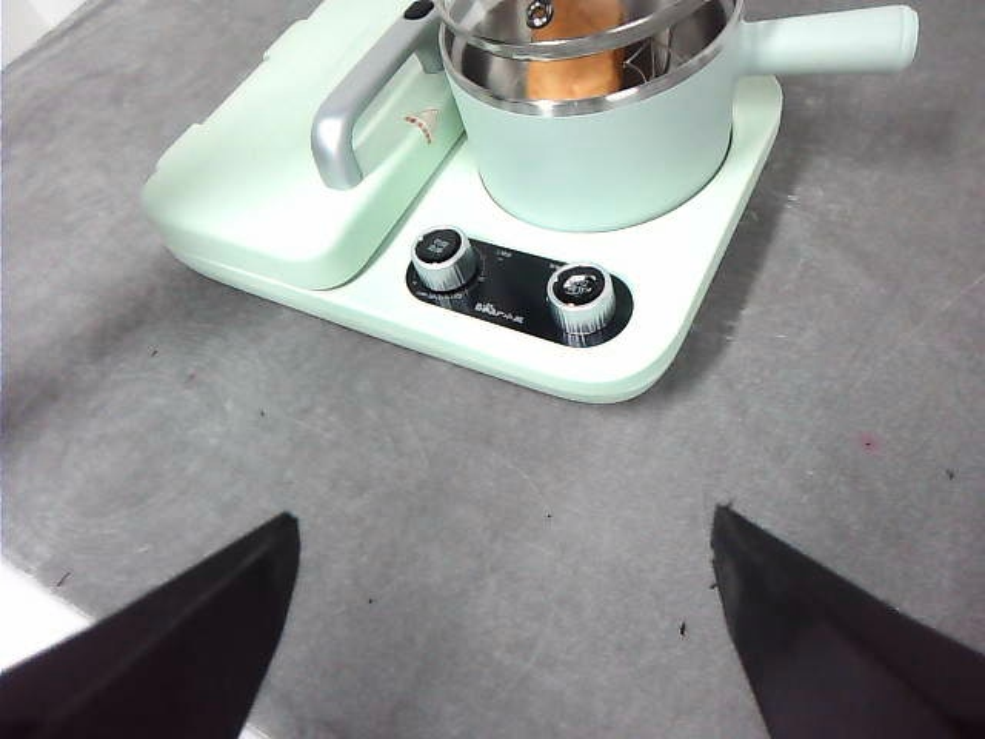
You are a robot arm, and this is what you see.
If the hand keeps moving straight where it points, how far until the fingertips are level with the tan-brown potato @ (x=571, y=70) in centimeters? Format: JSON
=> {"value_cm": 27.3}
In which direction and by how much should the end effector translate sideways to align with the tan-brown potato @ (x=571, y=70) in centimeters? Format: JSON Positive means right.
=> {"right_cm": 3.3}
